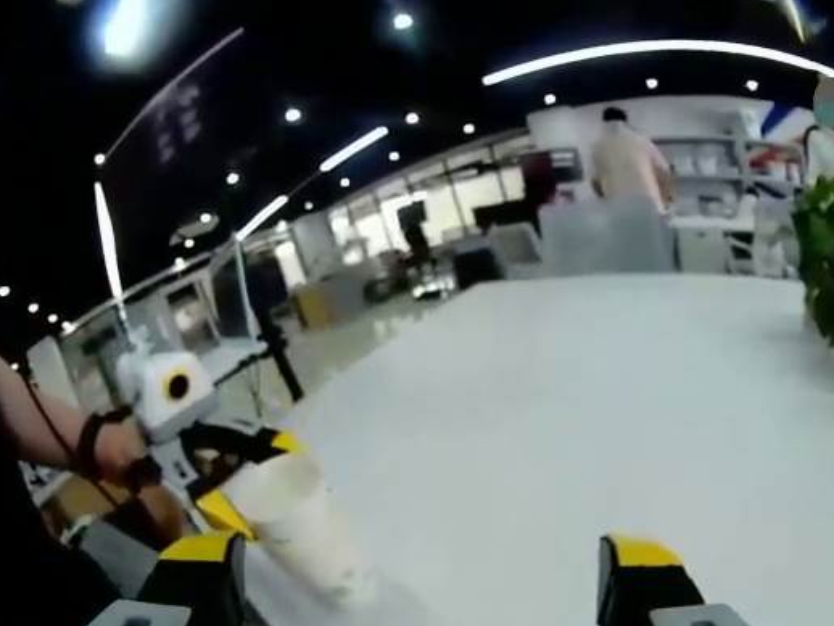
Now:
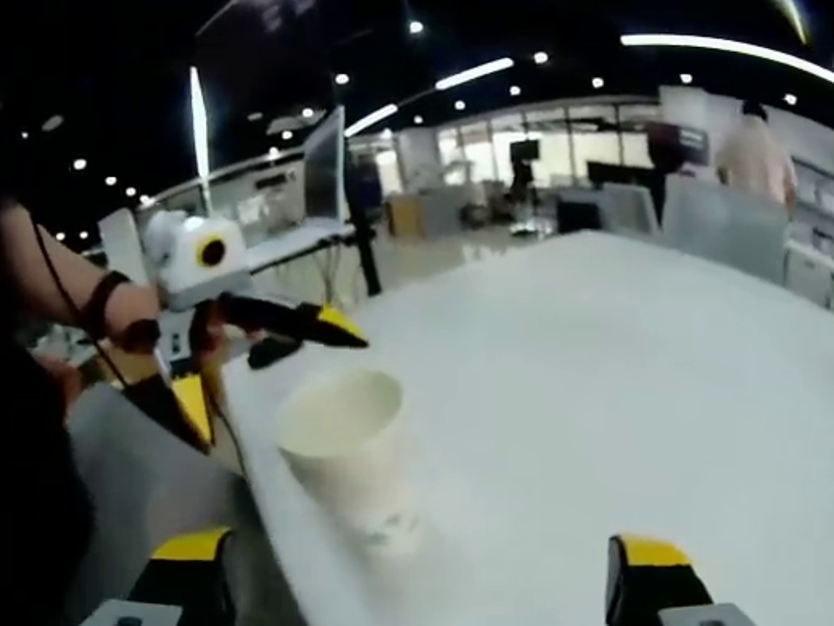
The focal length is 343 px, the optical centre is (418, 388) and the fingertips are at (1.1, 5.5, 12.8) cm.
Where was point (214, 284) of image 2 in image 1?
[185, 415]
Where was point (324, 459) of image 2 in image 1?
[281, 521]
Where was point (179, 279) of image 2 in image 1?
[154, 415]
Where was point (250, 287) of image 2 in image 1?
[214, 414]
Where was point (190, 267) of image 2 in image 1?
[161, 403]
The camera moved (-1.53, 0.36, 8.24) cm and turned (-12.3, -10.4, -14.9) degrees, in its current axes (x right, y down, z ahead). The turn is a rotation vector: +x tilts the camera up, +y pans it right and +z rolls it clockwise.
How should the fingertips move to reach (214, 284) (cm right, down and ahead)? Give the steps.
In image 1: (185, 415)
Lens distortion: too large to triangulate
Depth ≈ 23.1 cm
Right of the camera ≈ -16.4 cm
Down from the camera ≈ -8.4 cm
From the fingertips = (right, down, depth) - fingertips = (-16.4, -8.4, 23.1) - (1.1, 5.5, 12.8) = (-17.5, -13.9, 10.3) cm
Between the fingers? no
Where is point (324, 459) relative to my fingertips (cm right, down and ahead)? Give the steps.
In image 1: (281, 521)
Lens distortion: too large to triangulate
Depth ≈ 15.3 cm
Right of the camera ≈ -4.4 cm
Down from the camera ≈ 3.3 cm
From the fingertips = (right, down, depth) - fingertips = (-4.4, 3.3, 15.3) - (1.1, 5.5, 12.8) = (-5.5, -2.2, 2.5) cm
Between the fingers? no
